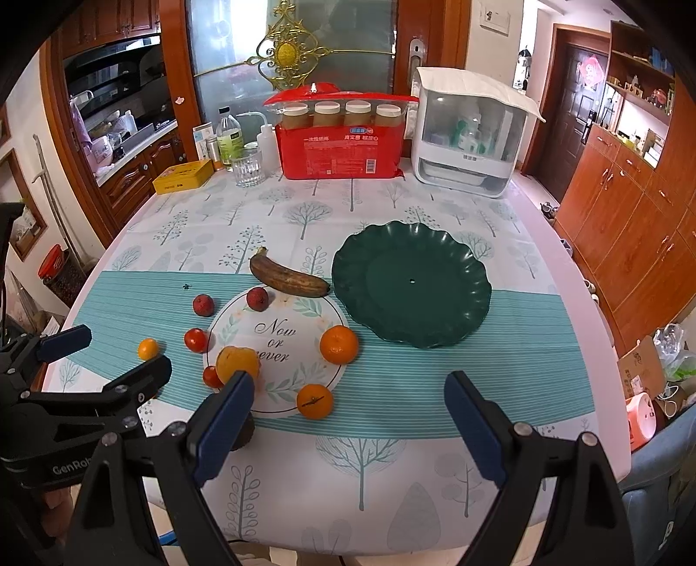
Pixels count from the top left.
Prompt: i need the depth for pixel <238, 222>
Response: 49.7 cm

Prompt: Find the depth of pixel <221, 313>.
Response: 36.4 cm

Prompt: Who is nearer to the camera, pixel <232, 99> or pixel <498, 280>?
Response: pixel <498, 280>

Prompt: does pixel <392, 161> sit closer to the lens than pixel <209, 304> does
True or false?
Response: false

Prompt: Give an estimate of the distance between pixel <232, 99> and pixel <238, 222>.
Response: 47.9 cm

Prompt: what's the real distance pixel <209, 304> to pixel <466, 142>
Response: 60.9 cm

